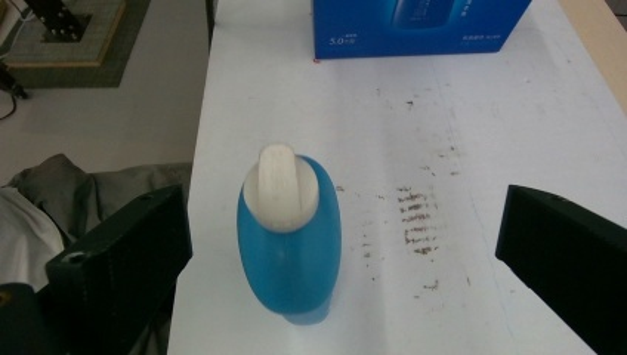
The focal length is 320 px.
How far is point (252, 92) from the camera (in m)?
0.408
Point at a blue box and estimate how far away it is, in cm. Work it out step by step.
Location: (363, 27)
Opposite edges: (314, 29), (510, 29)
Size in pixels = 510 - 314 = 196 px
True size: about 24.1 cm
Depth = focal length * true size / size in pixels = 320 * 24.1 / 196 = 39.3 cm
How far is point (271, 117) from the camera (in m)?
0.389
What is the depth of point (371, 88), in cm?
40.3
